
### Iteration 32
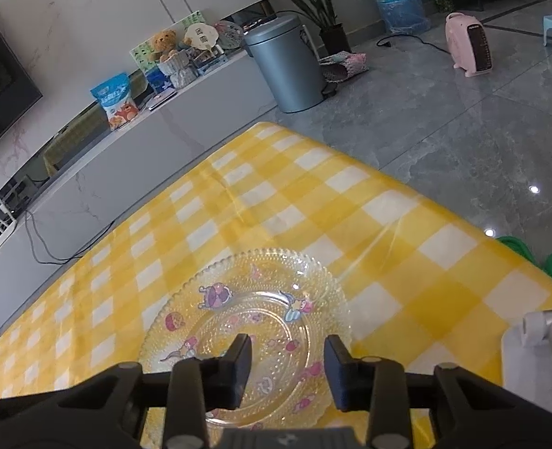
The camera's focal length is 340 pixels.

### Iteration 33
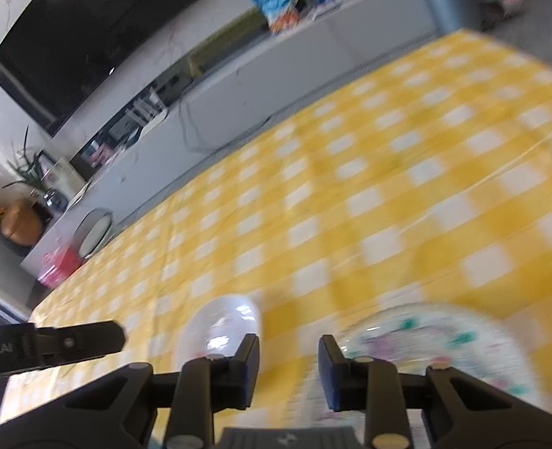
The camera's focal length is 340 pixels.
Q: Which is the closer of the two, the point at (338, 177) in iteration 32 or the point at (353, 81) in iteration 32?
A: the point at (338, 177) in iteration 32
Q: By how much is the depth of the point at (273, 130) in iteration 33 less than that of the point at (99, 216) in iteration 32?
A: 0.98 m
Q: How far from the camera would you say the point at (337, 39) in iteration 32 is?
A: ~1.62 m
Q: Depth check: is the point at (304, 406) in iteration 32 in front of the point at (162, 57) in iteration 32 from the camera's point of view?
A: yes
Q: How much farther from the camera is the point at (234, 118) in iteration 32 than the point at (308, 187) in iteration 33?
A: 1.21 m
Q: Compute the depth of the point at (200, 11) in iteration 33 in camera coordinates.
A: ~1.55 m
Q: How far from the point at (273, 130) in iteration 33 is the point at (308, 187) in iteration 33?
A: ~0.19 m
